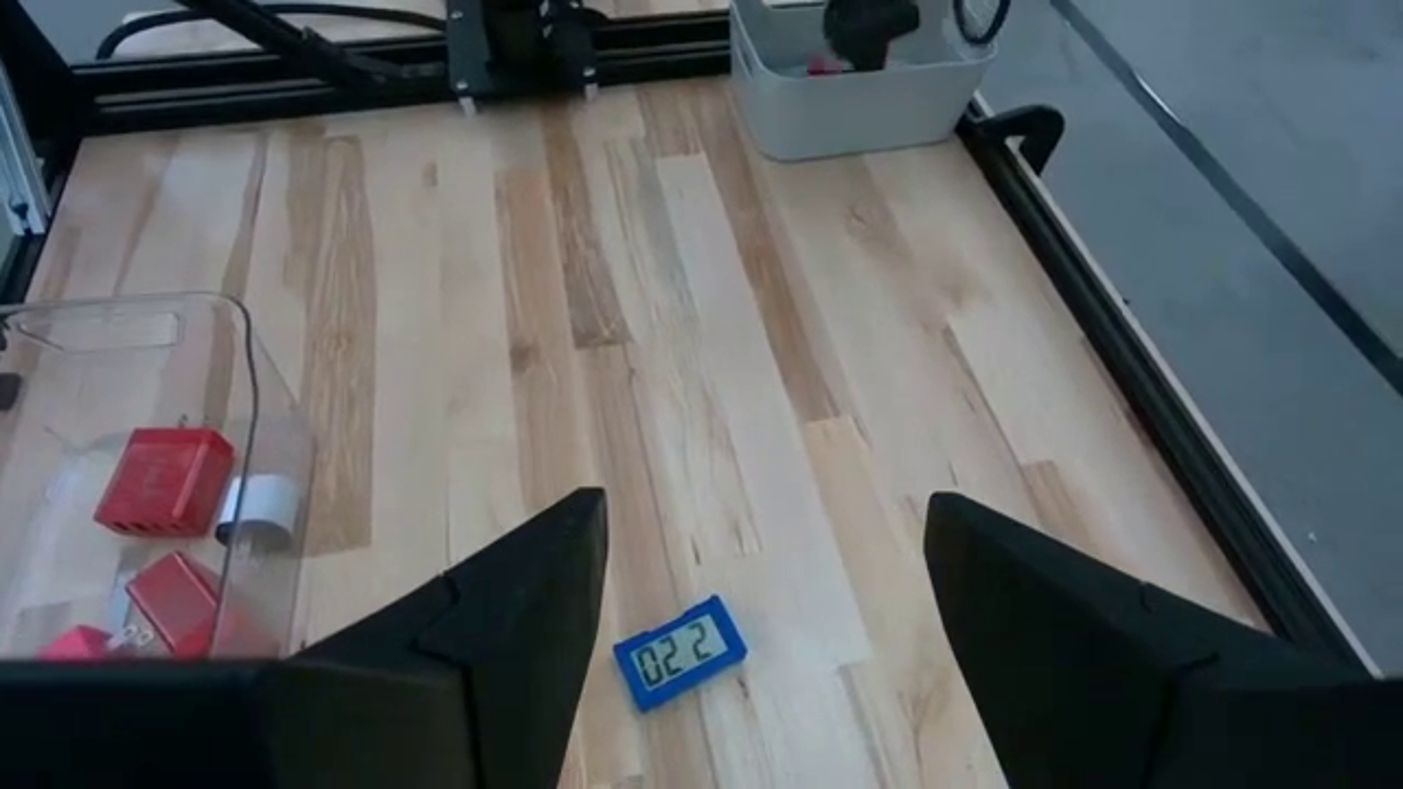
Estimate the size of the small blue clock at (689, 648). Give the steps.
Actual size ≈ 6.1 cm
Opposite edges: (625, 681), (733, 627)
Size in pixels = √((733 − 625)² + (681 − 627)²) = 121 px
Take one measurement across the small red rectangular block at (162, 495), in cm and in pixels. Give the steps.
Actual size ≈ 6.0 cm
Opposite edges: (146, 535), (189, 429)
Size in pixels = √((189 − 146)² + (535 − 429)²) = 114 px
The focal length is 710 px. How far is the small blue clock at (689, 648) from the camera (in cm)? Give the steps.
Distance from the camera = focal length × actual size / size in pixels = 710 × 6.1 / 121 = 35.8 cm
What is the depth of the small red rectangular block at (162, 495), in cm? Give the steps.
Distance from the camera = focal length × actual size / size in pixels = 710 × 6.0 / 114 = 37.4 cm
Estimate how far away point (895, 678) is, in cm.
37.5
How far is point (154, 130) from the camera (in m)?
0.58
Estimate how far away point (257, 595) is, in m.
0.38
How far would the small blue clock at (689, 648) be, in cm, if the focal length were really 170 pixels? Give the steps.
Distance from the camera = focal length × actual size / size in pixels = 170 × 6.1 / 121 = 8.6 cm
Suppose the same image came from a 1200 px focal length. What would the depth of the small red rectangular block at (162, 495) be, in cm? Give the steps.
Distance from the camera = focal length × actual size / size in pixels = 1200 × 6.0 / 114 = 63.2 cm
